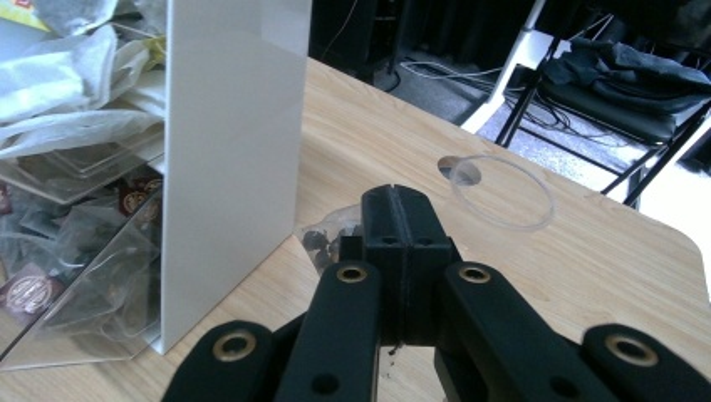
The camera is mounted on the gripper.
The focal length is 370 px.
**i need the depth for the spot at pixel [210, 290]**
~9.1 inches

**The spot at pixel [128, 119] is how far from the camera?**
~5.3 inches

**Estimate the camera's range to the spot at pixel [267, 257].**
~11.1 inches

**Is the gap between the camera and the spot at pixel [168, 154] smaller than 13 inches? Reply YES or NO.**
YES

